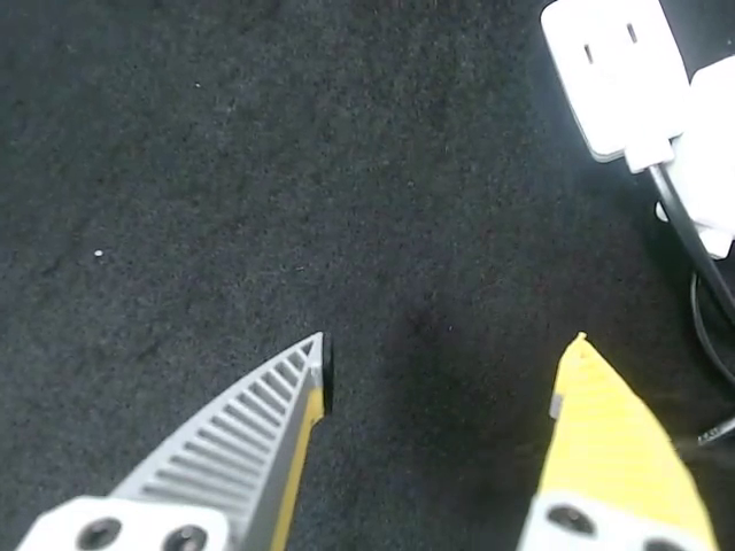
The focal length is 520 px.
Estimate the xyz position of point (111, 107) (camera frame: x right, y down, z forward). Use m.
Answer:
(-0.078, -0.052, 0.168)

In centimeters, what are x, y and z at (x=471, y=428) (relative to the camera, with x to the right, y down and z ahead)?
(3.5, 4.9, 15.9)

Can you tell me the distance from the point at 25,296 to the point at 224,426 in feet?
0.345

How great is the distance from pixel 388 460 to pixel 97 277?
0.106 metres

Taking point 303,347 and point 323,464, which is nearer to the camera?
point 303,347

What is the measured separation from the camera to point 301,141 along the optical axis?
167 millimetres

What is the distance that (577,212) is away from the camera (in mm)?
166

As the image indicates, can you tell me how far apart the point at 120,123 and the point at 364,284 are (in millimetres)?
94

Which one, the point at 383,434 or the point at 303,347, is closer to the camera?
the point at 303,347

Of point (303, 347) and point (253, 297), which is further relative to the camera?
point (253, 297)

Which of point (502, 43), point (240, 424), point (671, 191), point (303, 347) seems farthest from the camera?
point (502, 43)

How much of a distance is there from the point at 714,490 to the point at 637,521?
0.392 feet

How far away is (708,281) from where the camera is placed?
148mm

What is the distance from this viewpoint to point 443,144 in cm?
16.7

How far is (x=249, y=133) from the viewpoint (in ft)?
0.550

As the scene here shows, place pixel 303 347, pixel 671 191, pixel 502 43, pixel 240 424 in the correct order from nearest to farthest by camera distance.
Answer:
1. pixel 240 424
2. pixel 303 347
3. pixel 671 191
4. pixel 502 43

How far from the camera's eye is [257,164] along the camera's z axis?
6.56 inches

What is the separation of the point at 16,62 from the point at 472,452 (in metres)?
0.191

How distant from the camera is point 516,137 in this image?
16.8 centimetres

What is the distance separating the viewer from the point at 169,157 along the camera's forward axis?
0.167 metres

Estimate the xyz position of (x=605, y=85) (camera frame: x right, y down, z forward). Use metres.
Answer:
(0.072, -0.053, 0.151)

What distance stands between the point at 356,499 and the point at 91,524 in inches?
3.93

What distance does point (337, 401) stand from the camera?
0.160m
